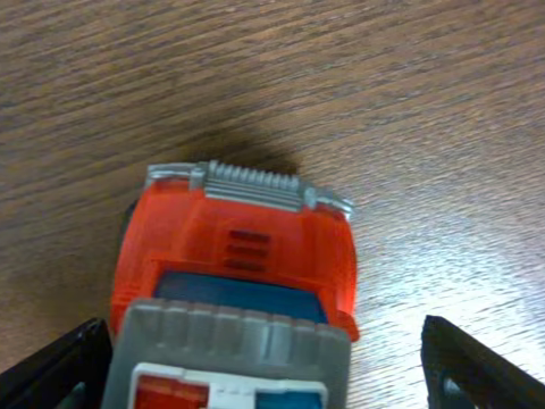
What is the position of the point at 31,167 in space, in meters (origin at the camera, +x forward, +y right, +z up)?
(0.113, -0.077, 0.012)

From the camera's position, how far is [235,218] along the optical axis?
8.2cm

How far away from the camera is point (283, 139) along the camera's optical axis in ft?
0.390

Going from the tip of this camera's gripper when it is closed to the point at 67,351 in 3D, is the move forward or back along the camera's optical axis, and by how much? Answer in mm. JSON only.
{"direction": "back", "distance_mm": 21}

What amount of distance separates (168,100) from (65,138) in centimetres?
3.5

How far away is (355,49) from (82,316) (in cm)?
12.6

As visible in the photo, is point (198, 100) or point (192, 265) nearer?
point (192, 265)

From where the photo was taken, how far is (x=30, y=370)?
0.066m

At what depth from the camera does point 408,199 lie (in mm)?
126

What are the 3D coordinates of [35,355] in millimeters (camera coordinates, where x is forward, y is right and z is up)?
(71, -47, -30)

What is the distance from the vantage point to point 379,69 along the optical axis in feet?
0.386

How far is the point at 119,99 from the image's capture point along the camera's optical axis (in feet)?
0.368

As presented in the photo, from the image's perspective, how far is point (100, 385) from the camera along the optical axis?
0.086 m

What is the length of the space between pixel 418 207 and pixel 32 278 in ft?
0.434

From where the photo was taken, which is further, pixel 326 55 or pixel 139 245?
pixel 326 55

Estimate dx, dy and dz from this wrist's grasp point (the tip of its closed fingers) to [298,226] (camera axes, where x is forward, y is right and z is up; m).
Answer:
(-0.011, 0.010, 0.029)

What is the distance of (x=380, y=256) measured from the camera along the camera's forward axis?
12.8cm

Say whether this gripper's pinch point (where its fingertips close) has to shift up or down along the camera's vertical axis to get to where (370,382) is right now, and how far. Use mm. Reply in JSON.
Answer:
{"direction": "down", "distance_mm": 31}

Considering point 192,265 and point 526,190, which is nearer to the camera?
point 192,265

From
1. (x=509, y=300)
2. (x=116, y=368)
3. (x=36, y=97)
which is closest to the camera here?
(x=116, y=368)

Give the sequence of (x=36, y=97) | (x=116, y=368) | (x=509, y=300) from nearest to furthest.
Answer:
(x=116, y=368)
(x=36, y=97)
(x=509, y=300)

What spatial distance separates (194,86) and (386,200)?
0.238ft

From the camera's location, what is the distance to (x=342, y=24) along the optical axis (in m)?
0.114

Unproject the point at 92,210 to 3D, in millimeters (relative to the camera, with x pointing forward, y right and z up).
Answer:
(117, -59, -2)

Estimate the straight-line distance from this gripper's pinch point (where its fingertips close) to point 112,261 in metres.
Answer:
0.057

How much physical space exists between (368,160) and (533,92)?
59 mm

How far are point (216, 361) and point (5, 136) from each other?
0.329 feet
